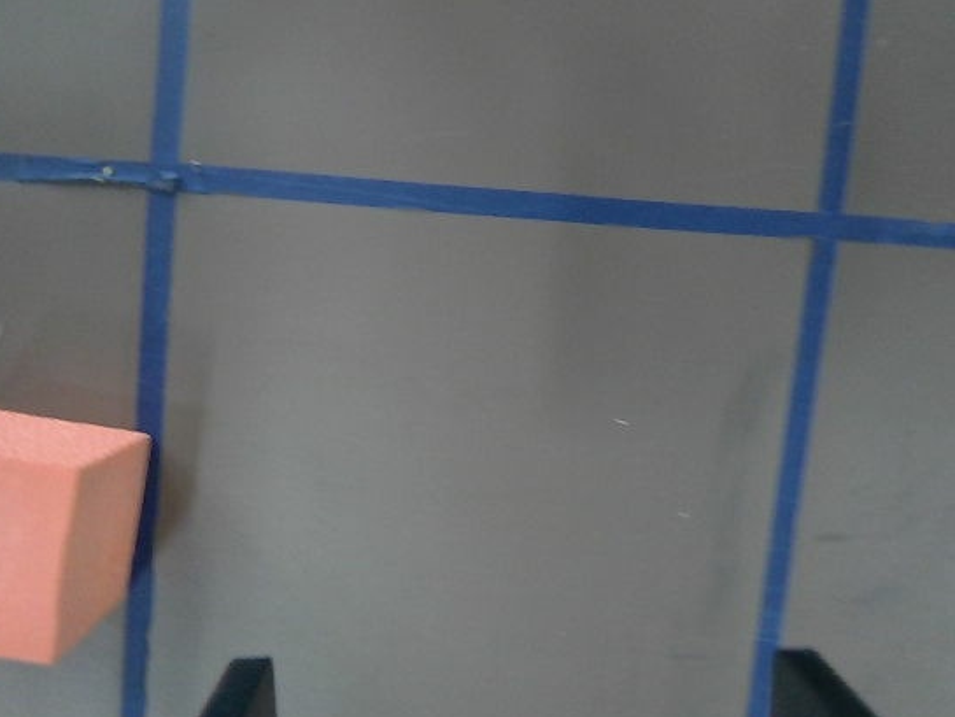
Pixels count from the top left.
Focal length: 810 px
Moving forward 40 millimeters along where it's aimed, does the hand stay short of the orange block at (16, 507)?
yep
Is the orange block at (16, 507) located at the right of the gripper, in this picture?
nope
